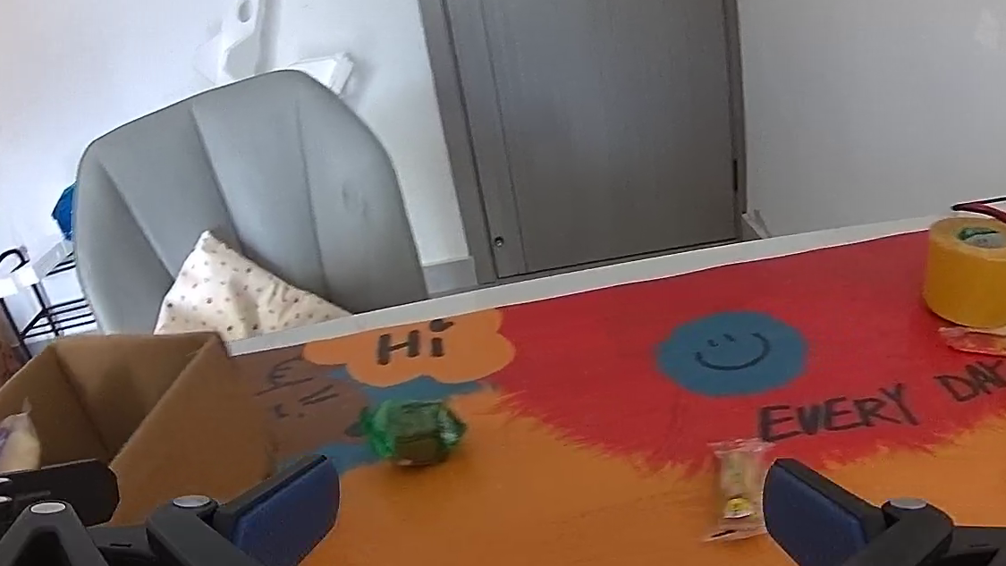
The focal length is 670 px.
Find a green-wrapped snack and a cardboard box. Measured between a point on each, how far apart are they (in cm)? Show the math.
Green-wrapped snack: at (405, 431), depth ≈ 33.1 cm
Cardboard box: at (167, 411), depth ≈ 25.1 cm
Difference in the image plane ≈ 9.3 cm
Depth difference = 33.1 - 25.1 = 8.0 cm
Straight-line distance = √(difference in the image plane² + depth difference²) = √(9.3² + 8.0²) = 12.3 cm
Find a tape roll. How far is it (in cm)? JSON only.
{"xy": [982, 262], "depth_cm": 35.3}
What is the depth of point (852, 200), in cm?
128.2
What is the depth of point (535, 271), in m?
2.05
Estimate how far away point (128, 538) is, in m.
0.08
